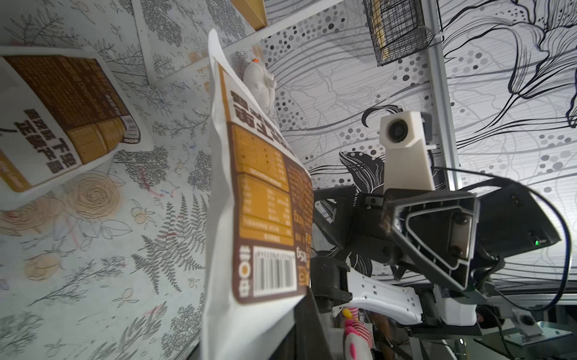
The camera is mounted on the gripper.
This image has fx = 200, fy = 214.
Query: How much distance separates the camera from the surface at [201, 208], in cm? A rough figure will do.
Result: The camera is 29 cm from the surface at [201, 208].
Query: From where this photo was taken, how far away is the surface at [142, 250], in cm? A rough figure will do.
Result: Its depth is about 21 cm.
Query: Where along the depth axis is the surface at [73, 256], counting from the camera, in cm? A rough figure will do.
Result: It's 16 cm away.
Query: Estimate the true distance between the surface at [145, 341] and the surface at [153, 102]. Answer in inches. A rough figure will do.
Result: Somewhere around 10 in.
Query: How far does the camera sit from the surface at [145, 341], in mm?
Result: About 200 mm.
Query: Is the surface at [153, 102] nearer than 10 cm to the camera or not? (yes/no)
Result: No
